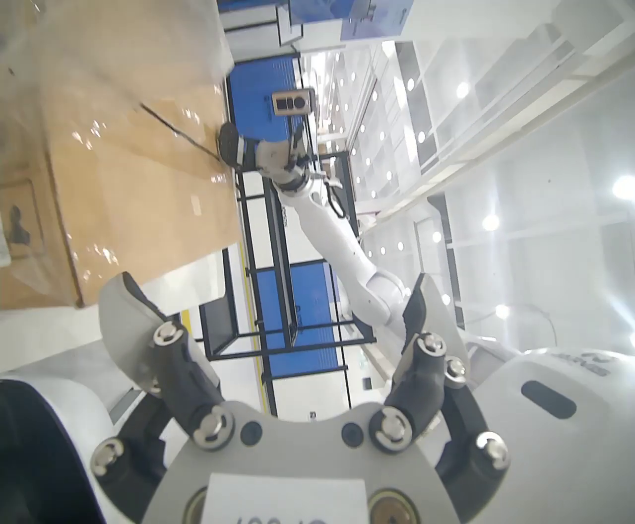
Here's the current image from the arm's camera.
### What's the spatial distance between point <505, 246> and point <109, 287>, in centimeters? Tell me briefly.
Looks like 586 cm.

### What's the spatial distance between the box at pixel <124, 173> and point <425, 56>, in centimeters? Tell me briefly.
Looks like 533 cm.

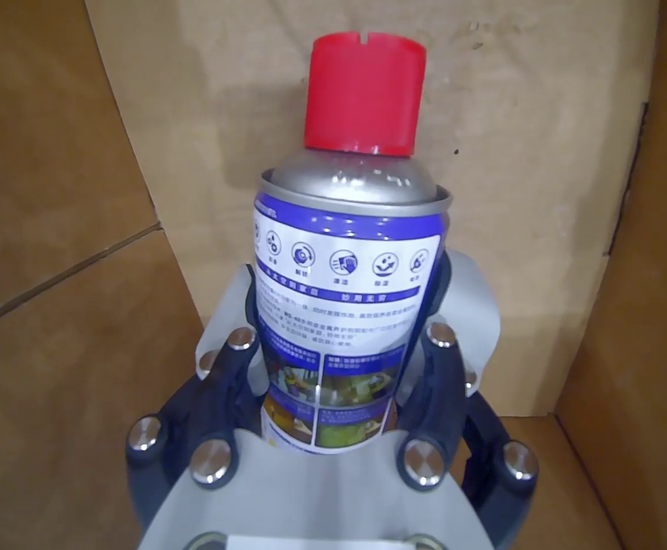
### What's the spatial distance between the spray can at pixel <344, 273> and the red cap at pixel <365, 92>, in centimeters? Tell me briefly.
Looks like 5 cm.

### What's the spatial distance between point <391, 289> and point <630, 404>, in centimeters? Tell me briefly.
Looks like 14 cm.

